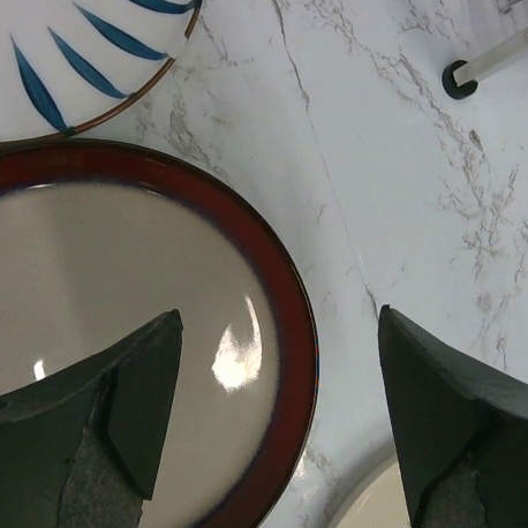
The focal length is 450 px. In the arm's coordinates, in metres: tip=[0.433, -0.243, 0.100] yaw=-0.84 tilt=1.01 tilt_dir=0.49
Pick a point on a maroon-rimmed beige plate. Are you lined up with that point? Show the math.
Maroon-rimmed beige plate: pixel (80, 323)
Where the gripper would land if lowered straight down: (224, 316)
Gap right in the picture ≈ -0.066 m
Gap up in the picture ≈ -0.001 m
Picture right, in the arm's axes = (cos(yaw), sin(yaw)) = (cos(-0.84), sin(-0.84)) = (0.667, -0.745)
Picture up, in the arm's axes = (-sin(yaw), cos(yaw)) = (0.745, 0.667)
Move = gap right × picture right + gap up × picture up = -0.066 × (0.667, -0.745) + (-0.001) × (0.745, 0.667) = (-0.045, 0.049) m
New position = tip + move = (0.433, -0.243) + (-0.045, 0.049) = (0.388, -0.194) m
Length of the move = √((-0.045)² + 0.049²) = 0.067 m
Lined up (within 0.02 m)? 0.067 ≥ 0.02, so no
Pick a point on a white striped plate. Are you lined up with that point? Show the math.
White striped plate: pixel (24, 57)
Where the gripper would land if lowered straight down: (224, 316)
Gap right in the picture ≈ -0.091 m
Gap up in the picture ≈ 0.113 m
Picture right, in the arm's axes = (cos(yaw), sin(yaw)) = (cos(-0.84), sin(-0.84)) = (0.667, -0.745)
Picture up, in the arm's axes = (-sin(yaw), cos(yaw)) = (0.745, 0.667)
Move = gap right × picture right + gap up × picture up = -0.091 × (0.667, -0.745) + 0.113 × (0.745, 0.667) = (0.023, 0.143) m
New position = tip + move = (0.433, -0.243) + (0.023, 0.143) = (0.456, -0.100) m
Length of the move = √(0.023² + 0.143²) = 0.145 m
Lined up (within 0.02 m)? 0.145 ≥ 0.02, so no
